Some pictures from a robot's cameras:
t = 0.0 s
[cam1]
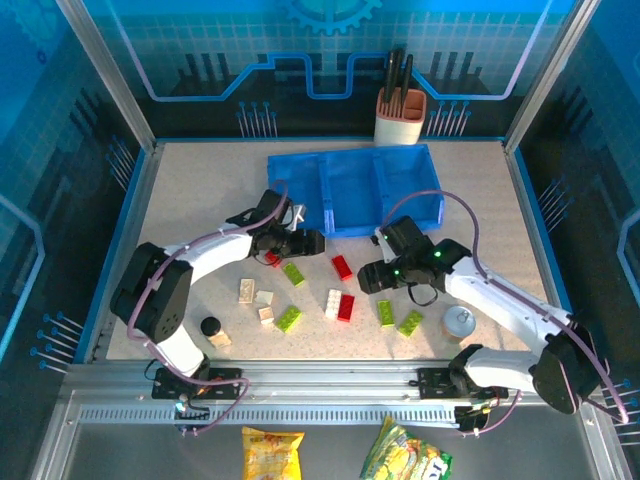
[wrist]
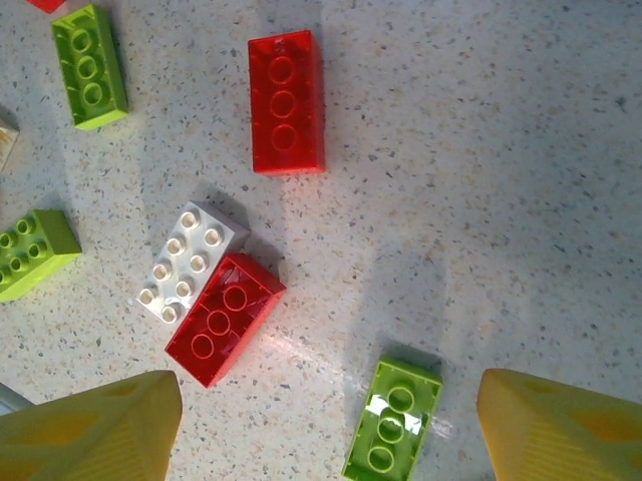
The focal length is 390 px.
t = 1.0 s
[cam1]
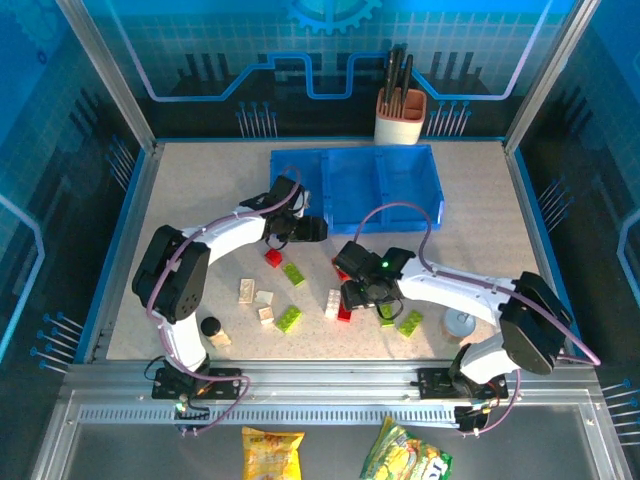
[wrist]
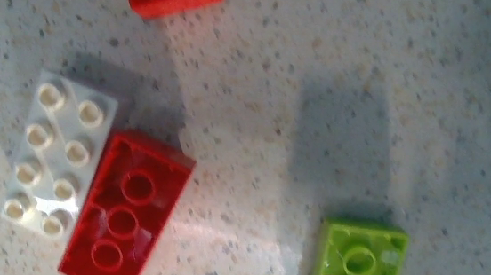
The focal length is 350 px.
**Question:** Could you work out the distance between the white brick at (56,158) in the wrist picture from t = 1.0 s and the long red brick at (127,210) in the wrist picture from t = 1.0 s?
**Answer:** 34 millimeters

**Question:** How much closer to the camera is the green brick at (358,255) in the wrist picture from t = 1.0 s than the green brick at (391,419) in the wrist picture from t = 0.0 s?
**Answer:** 42 millimeters

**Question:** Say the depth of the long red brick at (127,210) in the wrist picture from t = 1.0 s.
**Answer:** 134 millimeters

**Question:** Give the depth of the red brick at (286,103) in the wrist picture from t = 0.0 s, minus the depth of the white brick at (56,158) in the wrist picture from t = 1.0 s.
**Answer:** 52 millimeters

